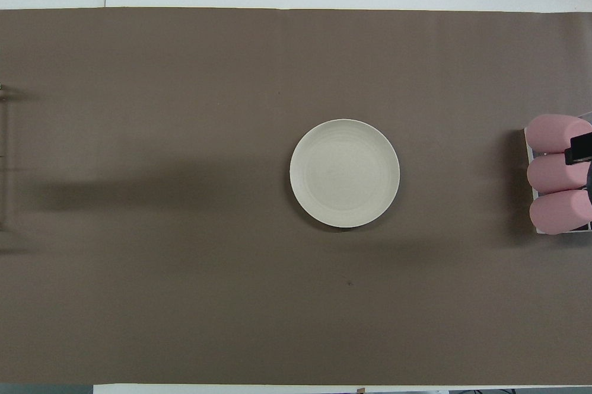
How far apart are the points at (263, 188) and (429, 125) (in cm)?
38.1
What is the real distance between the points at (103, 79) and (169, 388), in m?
0.659
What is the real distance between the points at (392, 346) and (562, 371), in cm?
34.0
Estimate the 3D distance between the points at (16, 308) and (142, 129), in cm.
44.2
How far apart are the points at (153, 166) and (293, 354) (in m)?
0.483
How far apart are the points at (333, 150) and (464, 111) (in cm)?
30.0
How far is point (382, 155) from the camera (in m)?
0.849
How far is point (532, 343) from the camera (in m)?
0.815
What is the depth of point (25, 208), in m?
0.847
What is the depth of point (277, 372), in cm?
81.4
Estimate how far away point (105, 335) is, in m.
0.817
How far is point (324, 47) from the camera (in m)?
0.889
